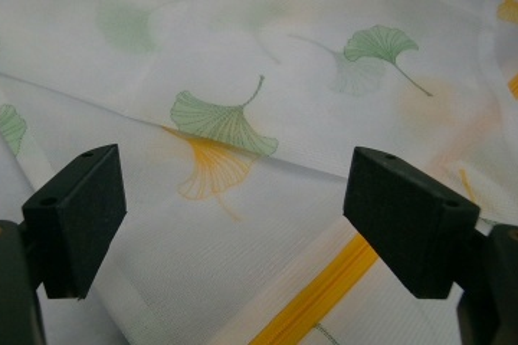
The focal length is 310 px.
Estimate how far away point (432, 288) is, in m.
0.071
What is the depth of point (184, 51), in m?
0.181
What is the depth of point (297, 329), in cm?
11.3
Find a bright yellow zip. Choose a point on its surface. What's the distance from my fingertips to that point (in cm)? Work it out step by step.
Where the fingertips would meet: at (228, 159), depth ≈ 10.8 cm
Bright yellow zip: at (304, 312), depth ≈ 11.6 cm
Forward = object depth - fingertip depth = 11.6 - 10.8 = 0.8 cm
Right of the fingertips ≈ 2.9 cm
Down from the fingertips ≈ 5.7 cm
Total distance = sqrt(forward^2 + right^2 + down^2) = sqrt(0.8^2 + 2.9^2 + 5.7^2) = 6.4 cm
